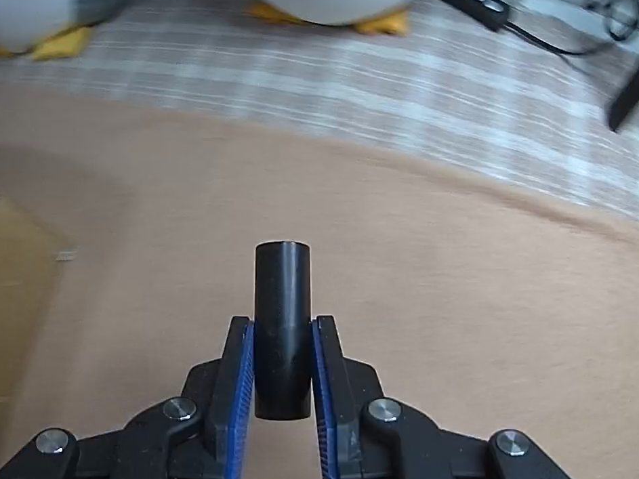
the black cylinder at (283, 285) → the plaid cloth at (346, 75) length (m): 0.157
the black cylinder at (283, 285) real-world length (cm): 5.2
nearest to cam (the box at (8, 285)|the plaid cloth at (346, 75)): box
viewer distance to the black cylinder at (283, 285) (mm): 116
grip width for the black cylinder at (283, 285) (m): 0.016
